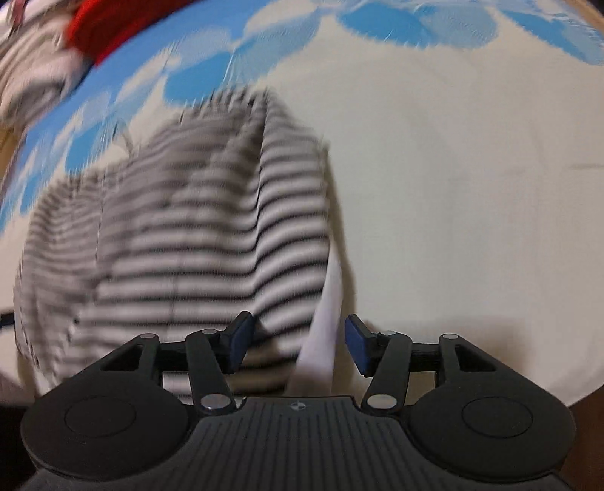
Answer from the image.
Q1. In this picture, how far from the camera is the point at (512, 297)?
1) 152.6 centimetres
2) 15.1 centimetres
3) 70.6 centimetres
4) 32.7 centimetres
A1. 2

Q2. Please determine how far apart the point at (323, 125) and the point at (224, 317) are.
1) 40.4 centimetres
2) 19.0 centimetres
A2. 2

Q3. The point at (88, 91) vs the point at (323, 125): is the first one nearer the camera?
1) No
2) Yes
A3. 1

